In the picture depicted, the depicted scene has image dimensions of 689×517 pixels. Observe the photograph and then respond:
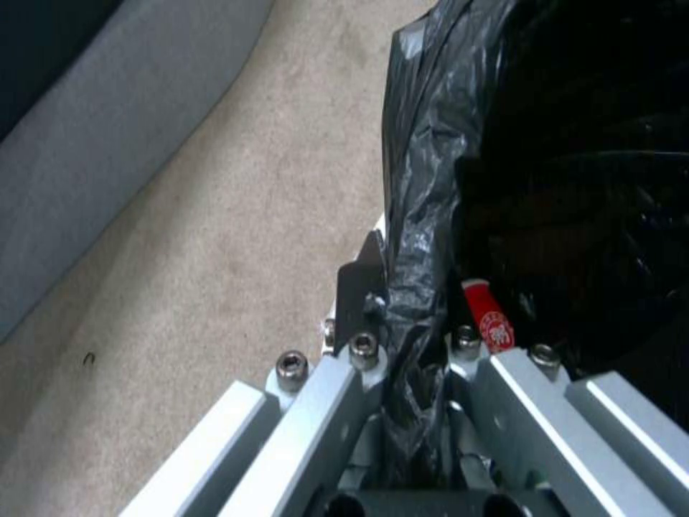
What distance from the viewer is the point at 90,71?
46.8 cm

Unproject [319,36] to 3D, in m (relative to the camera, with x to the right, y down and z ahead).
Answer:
(-0.049, -0.337, 0.698)

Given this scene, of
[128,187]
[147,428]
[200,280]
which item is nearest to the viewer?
[147,428]

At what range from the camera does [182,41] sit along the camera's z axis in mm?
565

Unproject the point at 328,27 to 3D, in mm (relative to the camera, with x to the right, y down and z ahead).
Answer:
(-31, -355, 705)

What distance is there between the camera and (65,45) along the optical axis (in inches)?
17.04

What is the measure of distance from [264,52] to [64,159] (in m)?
0.38

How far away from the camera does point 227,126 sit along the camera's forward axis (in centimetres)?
64.4

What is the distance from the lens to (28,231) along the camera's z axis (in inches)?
19.31

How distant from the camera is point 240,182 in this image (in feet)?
1.93

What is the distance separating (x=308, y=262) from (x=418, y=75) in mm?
391

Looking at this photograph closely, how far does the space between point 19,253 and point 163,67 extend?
0.29 metres

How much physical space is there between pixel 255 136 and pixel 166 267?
223 mm

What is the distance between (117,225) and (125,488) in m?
0.33

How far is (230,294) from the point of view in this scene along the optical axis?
51.0cm

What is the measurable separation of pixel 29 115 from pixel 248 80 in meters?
0.35

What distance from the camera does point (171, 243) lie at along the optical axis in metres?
0.56

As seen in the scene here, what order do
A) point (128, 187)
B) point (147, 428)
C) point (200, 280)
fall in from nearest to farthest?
point (147, 428) < point (200, 280) < point (128, 187)

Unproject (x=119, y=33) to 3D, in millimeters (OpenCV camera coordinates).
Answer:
(-309, -238, 481)

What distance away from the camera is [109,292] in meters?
0.55

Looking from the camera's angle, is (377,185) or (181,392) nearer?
(181,392)

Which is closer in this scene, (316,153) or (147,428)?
(147,428)

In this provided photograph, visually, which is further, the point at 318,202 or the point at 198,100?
the point at 198,100
